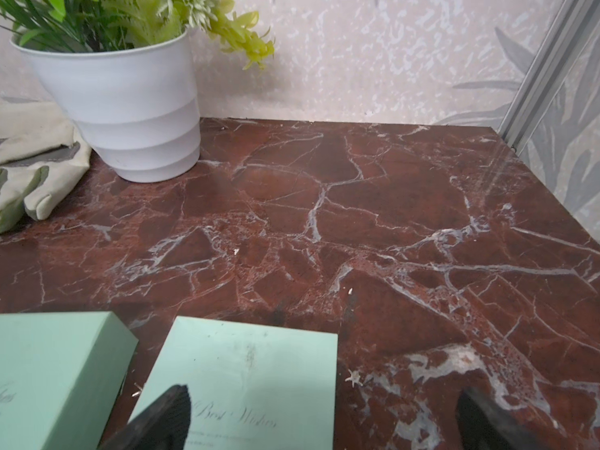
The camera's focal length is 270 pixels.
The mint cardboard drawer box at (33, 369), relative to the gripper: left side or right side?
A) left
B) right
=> A
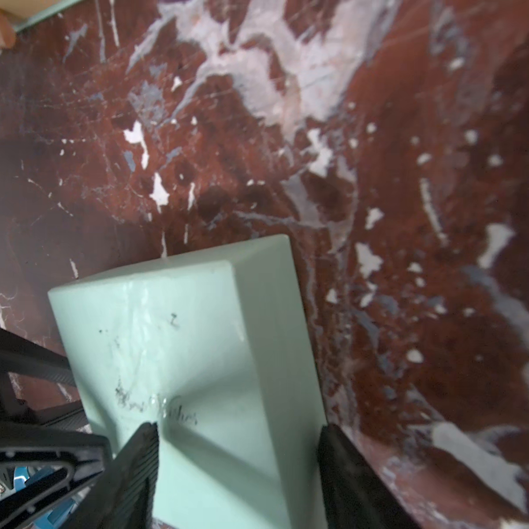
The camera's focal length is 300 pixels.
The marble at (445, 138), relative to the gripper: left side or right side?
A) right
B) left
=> A
